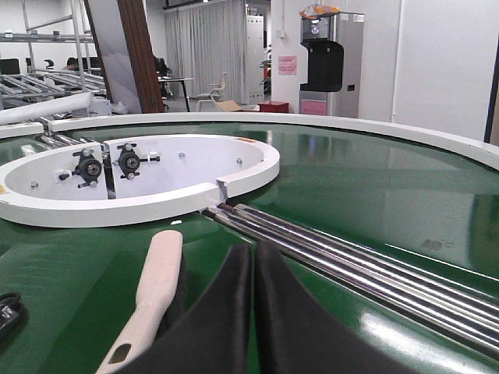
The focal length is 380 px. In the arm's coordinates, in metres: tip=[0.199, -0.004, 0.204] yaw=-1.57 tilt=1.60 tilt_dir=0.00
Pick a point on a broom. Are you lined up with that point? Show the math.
Broom: at (155, 284)
Spot straight below the gripper: below the image
Error right in the image ≈ -0.088 m
Error up in the image ≈ 0.205 m
Image right, in the arm's axes = (cos(yaw), sin(yaw)) = (cos(-1.57), sin(-1.57)) = (0.001, -1.000)
Image up, in the arm's axes = (-sin(yaw), cos(yaw)) = (1.000, 0.001)
Move = error right × image right + error up × image up = -0.088 × (0.001, -1.000) + 0.205 × (1.000, 0.001) = (0.205, 0.088) m
Target = tip + move = (0.199, -0.004) + (0.205, 0.088) = (0.404, 0.084) m
Length of the move = √(0.205² + 0.088²) = 0.223 m
Lined up (within 0.02 m)? 0.223 ≥ 0.02, so no
